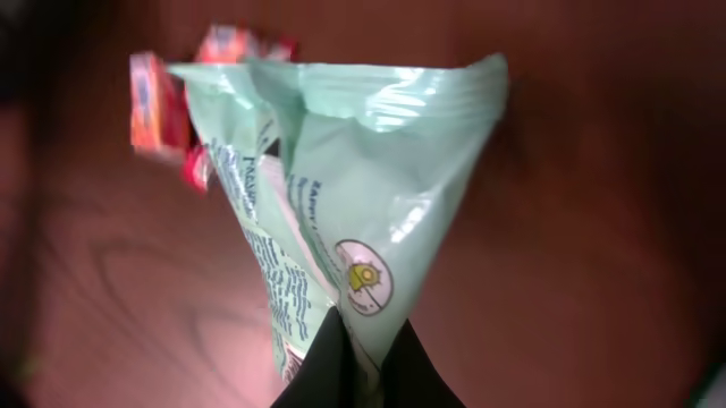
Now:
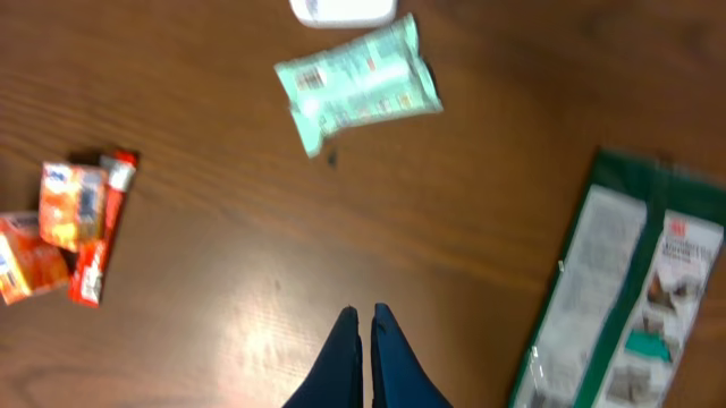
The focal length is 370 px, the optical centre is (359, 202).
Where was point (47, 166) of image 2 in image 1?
[217, 26]
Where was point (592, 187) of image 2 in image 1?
out of view
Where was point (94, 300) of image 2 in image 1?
[204, 187]
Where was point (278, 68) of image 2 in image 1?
out of view
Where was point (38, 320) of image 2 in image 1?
[141, 189]
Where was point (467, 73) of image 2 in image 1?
[691, 38]
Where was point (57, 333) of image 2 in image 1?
[153, 208]
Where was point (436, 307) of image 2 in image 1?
[589, 299]
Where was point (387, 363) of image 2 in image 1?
on the gripper
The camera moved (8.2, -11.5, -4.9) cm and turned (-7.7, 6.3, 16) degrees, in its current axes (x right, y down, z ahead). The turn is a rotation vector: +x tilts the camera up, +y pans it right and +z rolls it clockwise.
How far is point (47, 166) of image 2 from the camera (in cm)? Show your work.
In image 1: (217, 26)
Lens distortion: small
Without the rotation = (217, 26) rotated by (7.7, -6.3, -16) degrees = (98, 8)
Shift in y = 8 - 166 = -158 px
Pixels from centre = 8 - 202 = -194 px
Depth = (focal length * move down - pixels from centre * move ahead) / shift = (370 * (-11.5) - (-194) * (-4.9)) / (-158) = (-4255 - 950.6) / (-158) = -5205.6 / (-158) = 32.9 cm
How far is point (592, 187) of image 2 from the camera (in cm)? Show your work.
In image 1: out of view, so can't triangulate
Estimated depth: about 34.4 cm
